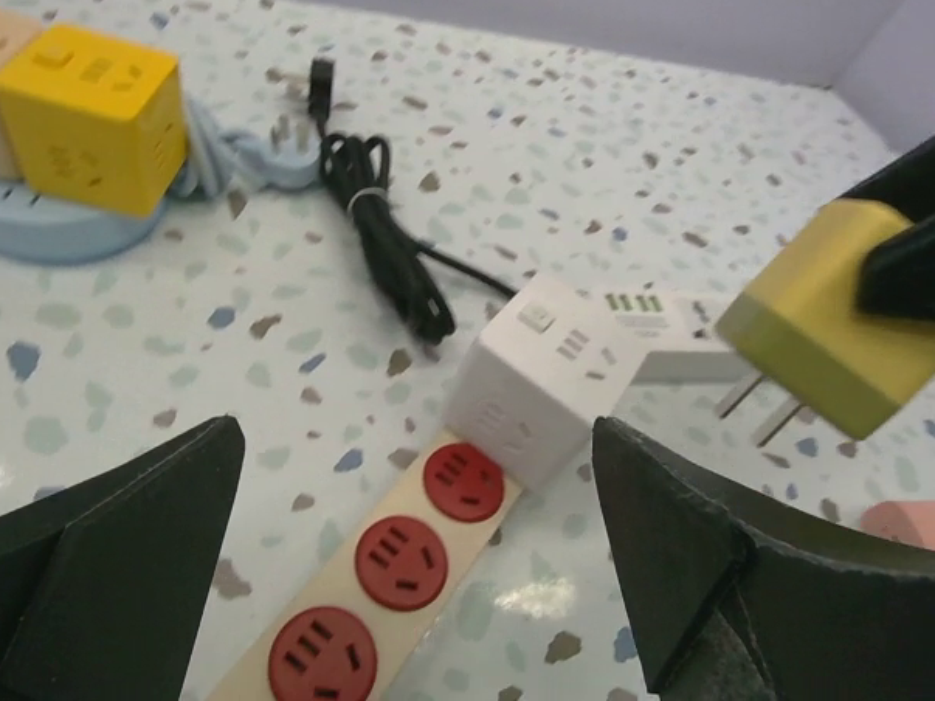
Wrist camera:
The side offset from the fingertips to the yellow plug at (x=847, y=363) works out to 100 mm to the right.
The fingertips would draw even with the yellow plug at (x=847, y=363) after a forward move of 6 mm.
